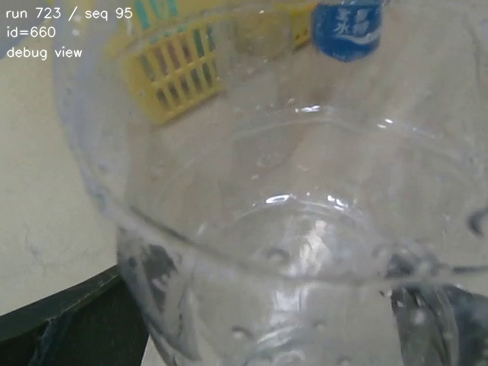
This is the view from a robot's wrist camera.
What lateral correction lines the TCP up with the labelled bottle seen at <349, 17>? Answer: right 5.5 cm
